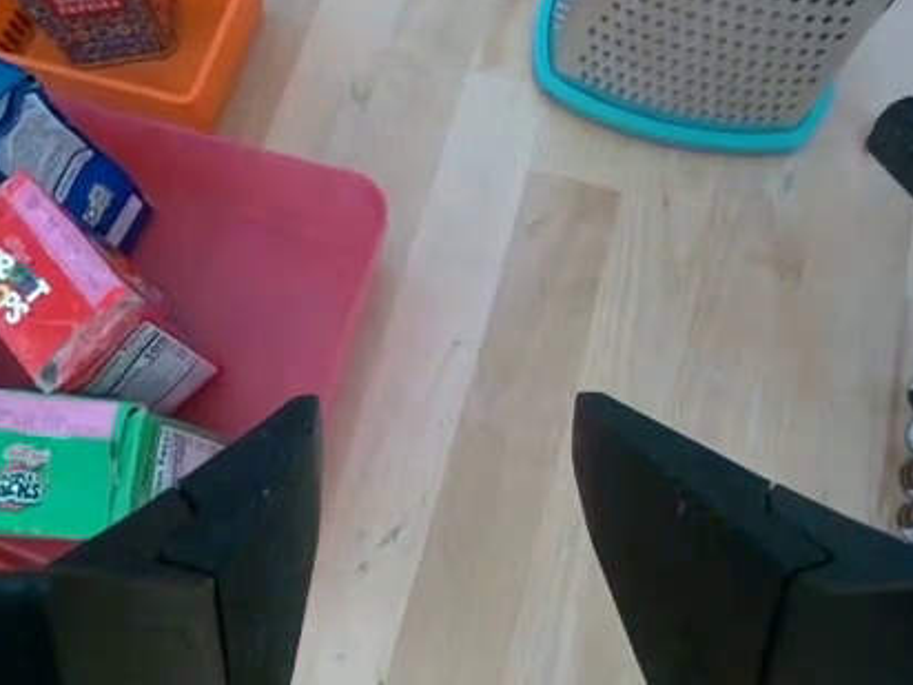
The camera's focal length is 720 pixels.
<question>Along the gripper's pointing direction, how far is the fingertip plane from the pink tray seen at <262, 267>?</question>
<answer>24.7 centimetres</answer>
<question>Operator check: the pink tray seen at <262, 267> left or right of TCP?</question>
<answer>left</answer>
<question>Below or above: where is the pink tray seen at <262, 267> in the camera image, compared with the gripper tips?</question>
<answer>above</answer>
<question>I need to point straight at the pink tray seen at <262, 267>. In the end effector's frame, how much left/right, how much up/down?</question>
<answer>left by 6.9 centimetres, down by 5.6 centimetres</answer>
